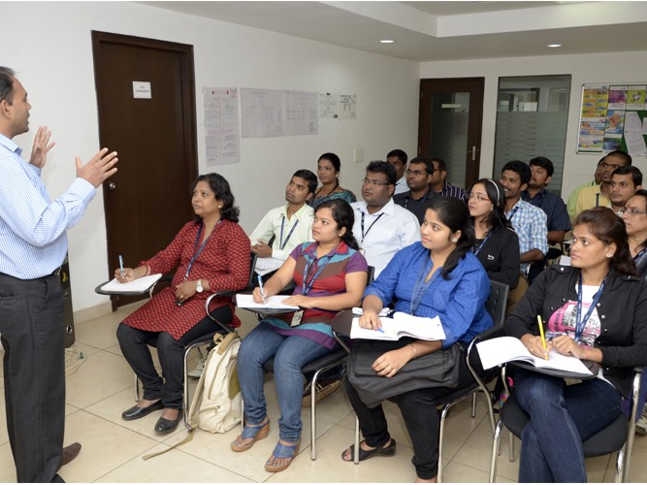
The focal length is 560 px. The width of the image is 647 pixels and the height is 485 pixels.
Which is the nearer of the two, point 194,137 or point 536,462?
point 536,462

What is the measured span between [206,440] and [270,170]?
3597 mm

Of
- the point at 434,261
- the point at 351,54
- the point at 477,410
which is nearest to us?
the point at 434,261

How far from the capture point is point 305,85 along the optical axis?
622cm

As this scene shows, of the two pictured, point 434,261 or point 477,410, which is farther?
point 477,410

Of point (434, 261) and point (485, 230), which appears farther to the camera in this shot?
point (485, 230)

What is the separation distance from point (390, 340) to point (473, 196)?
1141 millimetres

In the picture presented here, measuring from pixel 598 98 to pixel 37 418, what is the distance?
7580 millimetres

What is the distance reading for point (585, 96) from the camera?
7.52 m

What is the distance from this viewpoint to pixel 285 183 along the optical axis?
241 inches

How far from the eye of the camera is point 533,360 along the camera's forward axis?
2.01m

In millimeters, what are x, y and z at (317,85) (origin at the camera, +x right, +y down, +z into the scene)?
(-68, -1796, 6394)

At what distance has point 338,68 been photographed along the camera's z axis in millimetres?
6702

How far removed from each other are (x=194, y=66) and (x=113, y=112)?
88 cm

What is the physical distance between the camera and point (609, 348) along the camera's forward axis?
6.84ft

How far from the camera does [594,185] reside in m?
4.81

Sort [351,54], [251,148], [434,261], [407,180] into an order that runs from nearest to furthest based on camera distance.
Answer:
[434,261] < [407,180] < [251,148] < [351,54]

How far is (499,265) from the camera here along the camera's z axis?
3.03 meters

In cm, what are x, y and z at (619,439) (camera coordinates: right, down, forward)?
(106, 71, 201)

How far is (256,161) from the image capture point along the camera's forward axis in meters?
5.69

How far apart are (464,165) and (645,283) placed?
660 cm

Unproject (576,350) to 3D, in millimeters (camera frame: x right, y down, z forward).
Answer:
(921, 393, 2042)

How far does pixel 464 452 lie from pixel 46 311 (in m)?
1.95
